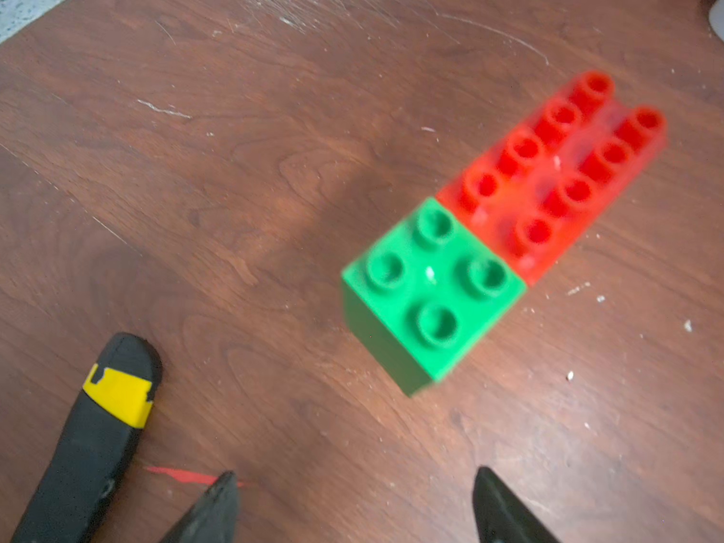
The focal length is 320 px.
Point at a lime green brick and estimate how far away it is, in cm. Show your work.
Position in the image: (431, 288)
Endpoints: (373, 246), (472, 345)
Size in pixels = sqrt((472 - 373)^2 + (345 - 246)^2) = 140 px
Physical size ≈ 3.0 cm
Distance from the camera = focal length * physical size / size in pixels = 320 * 3.0 / 140 = 6.9 cm
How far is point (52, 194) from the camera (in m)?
0.247
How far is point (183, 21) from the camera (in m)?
0.309
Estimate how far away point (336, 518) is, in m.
0.175
